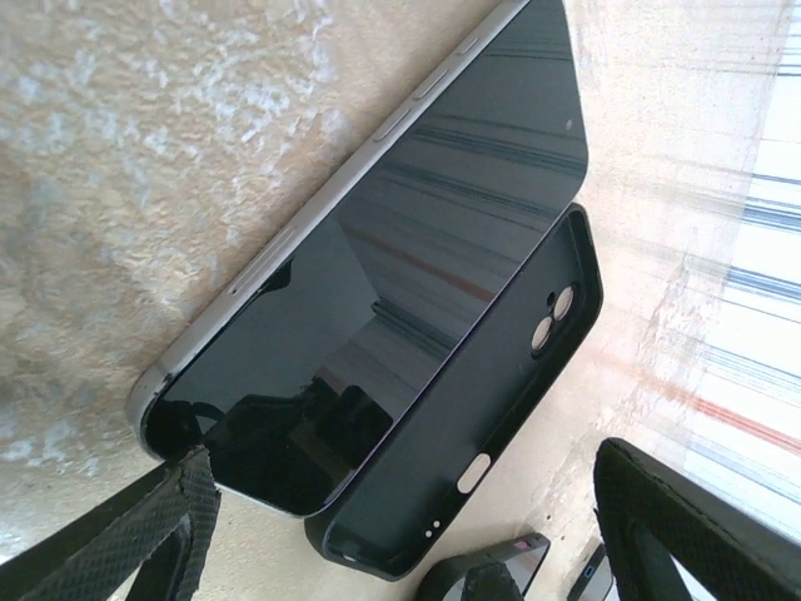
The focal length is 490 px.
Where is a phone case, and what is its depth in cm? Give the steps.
Location: (402, 501)
Edge pixels: (343, 563), (596, 263)
Size in the image = √((596 - 343)² + (563 - 263)²) = 392 px
True size ≈ 15.1 cm
Depth = focal length × true size / size in the image = 490 × 15.1 / 392 = 18.9 cm
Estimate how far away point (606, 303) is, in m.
0.26
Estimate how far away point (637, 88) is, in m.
0.20
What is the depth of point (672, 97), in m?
0.23
